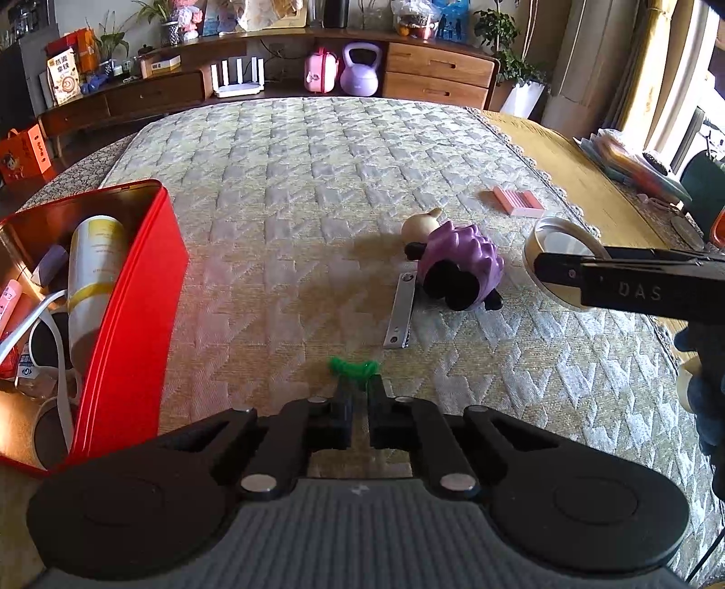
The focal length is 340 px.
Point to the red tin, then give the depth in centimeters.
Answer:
(135, 290), 13.8 centimeters

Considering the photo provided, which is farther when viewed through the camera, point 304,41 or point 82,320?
point 304,41

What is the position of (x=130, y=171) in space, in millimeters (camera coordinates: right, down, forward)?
(-257, -147, 297)

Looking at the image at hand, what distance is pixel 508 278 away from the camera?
234 mm

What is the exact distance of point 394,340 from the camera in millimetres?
191

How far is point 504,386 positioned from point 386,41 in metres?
1.526

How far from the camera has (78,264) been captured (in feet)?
0.468

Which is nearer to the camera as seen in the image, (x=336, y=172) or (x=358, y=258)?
(x=358, y=258)

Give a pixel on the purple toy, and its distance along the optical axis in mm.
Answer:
[458, 260], 183 mm

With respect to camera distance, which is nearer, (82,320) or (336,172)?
(82,320)

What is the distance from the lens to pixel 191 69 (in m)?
1.161

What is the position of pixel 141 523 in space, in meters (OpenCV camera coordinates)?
(-0.038, 0.039, 0.041)

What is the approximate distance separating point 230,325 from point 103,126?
2214mm

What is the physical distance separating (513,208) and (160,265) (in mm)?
288

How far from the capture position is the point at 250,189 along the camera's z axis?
0.278 meters

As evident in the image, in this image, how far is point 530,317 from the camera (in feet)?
0.696

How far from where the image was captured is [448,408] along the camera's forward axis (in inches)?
6.63

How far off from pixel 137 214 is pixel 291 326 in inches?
5.27

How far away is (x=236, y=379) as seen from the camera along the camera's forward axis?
169mm
